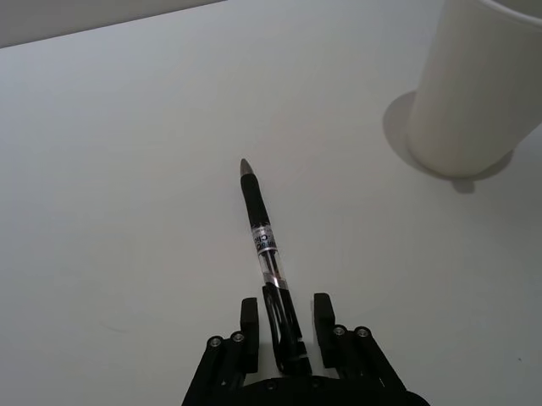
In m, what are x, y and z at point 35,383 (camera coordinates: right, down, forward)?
(-0.112, 0.088, 0.157)

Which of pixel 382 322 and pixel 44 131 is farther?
pixel 44 131

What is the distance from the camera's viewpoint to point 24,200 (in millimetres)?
210

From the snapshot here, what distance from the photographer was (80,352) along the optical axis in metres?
0.164

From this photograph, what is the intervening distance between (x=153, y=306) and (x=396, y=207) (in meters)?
0.154

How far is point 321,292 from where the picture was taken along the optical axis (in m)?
0.181

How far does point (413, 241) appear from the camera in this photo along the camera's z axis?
198 mm

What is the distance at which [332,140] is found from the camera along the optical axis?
9.33 inches

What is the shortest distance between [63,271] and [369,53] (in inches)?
11.26

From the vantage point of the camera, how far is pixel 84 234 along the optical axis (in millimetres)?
198

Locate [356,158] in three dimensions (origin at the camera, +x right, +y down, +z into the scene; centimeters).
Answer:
(5.8, -2.7, 22.9)

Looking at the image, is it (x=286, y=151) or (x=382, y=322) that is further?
(x=286, y=151)

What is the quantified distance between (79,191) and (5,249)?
0.166 feet

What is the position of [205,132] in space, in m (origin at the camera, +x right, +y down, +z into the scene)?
(-0.049, -0.048, 0.242)

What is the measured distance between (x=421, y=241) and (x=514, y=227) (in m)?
0.062

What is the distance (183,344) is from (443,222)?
166 millimetres

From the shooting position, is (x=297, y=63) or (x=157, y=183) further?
(x=297, y=63)

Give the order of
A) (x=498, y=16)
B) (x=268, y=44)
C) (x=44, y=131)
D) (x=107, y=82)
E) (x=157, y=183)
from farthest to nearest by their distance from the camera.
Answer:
(x=268, y=44)
(x=107, y=82)
(x=44, y=131)
(x=157, y=183)
(x=498, y=16)

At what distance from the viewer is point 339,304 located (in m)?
0.178

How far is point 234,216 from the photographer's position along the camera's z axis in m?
0.204

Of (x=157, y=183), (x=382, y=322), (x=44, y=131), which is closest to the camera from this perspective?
(x=382, y=322)

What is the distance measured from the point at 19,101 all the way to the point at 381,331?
1.001 feet

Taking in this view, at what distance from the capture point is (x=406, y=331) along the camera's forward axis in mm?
172
